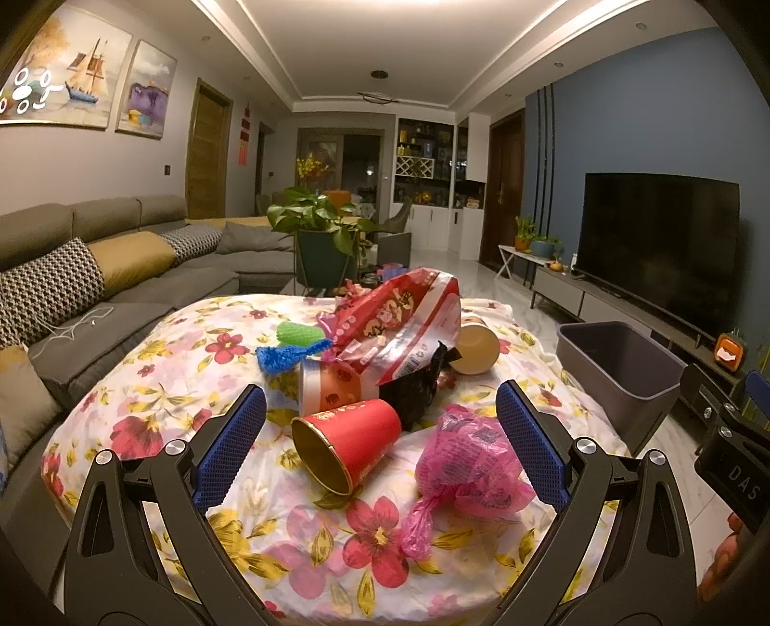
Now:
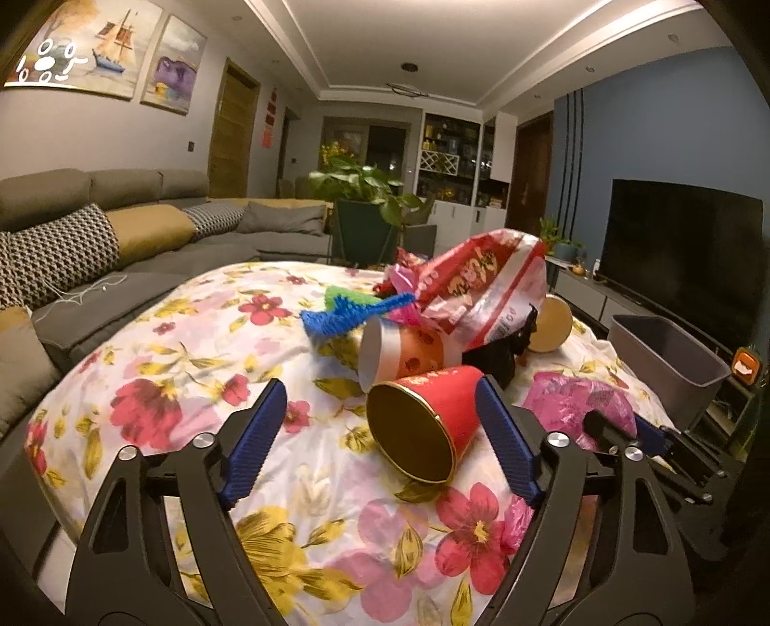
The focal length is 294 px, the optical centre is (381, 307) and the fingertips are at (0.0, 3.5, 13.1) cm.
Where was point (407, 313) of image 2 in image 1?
[327, 355]
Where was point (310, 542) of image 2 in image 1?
[252, 535]
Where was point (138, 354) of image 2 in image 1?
[127, 395]
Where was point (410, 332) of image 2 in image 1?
[330, 371]
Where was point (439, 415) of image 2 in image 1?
[333, 446]
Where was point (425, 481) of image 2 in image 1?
[337, 493]
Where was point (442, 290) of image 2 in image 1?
[357, 334]
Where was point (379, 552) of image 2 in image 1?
[300, 544]
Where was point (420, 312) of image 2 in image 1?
[335, 355]
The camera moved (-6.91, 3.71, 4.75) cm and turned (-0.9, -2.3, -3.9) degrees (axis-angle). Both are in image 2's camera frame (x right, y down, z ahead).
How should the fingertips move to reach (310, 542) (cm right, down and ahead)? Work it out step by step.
Match in image 1: (252, 535)
Lens distortion: too large to triangulate
Estimated depth ≈ 12.8 cm
Right of the camera ≈ -4.2 cm
Down from the camera ≈ 13.9 cm
Offset = (right, down, depth) − fingertips = (-4.2, 13.9, 12.8) − (0.0, 3.5, 13.1) = (-4.2, 10.4, -0.3) cm
Between the fingers? no
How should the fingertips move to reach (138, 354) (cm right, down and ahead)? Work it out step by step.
Match in image 1: (127, 395)
Lens distortion: too large to triangulate
Estimated depth ≈ 21.9 cm
Right of the camera ≈ -24.6 cm
Down from the camera ≈ 4.7 cm
Offset = (right, down, depth) − fingertips = (-24.6, 4.7, 21.9) − (0.0, 3.5, 13.1) = (-24.6, 1.2, 8.8) cm
Between the fingers? no
